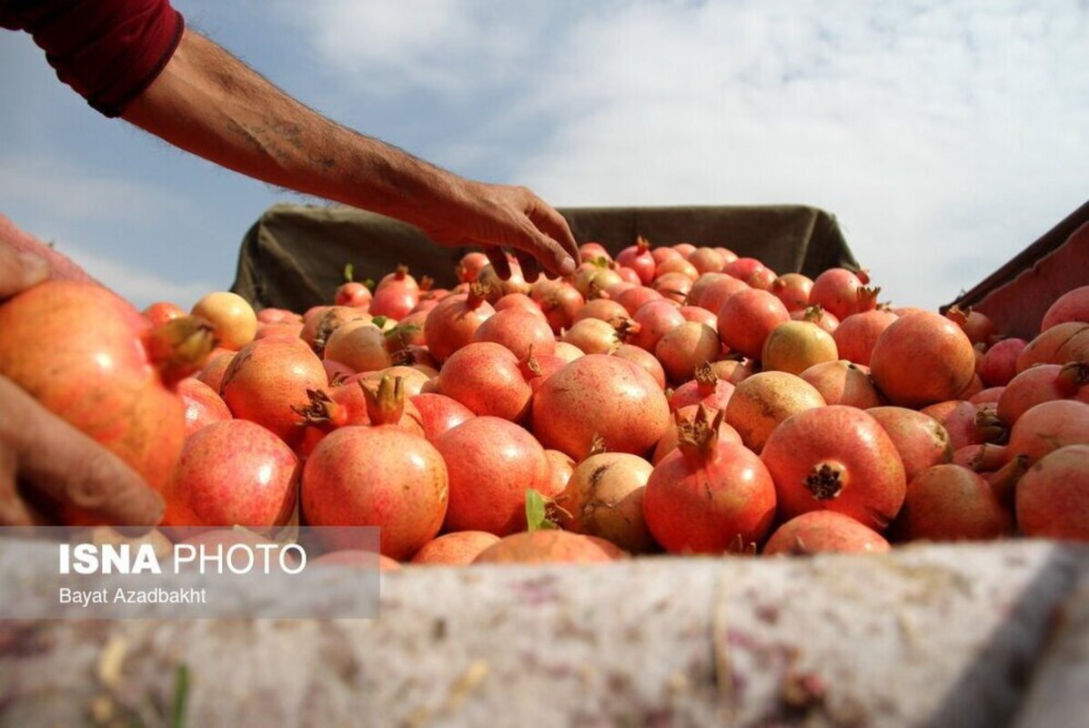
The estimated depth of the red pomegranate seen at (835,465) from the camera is 59.4 centimeters.
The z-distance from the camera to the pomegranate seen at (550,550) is 49.2 centimeters.
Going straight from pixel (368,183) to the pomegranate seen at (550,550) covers 45.9 centimeters.
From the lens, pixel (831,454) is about 60.5 centimeters away.
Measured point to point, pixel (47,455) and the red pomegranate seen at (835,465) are 44.5 centimeters apart.
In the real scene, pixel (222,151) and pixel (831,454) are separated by 53.9 centimeters, point to point.
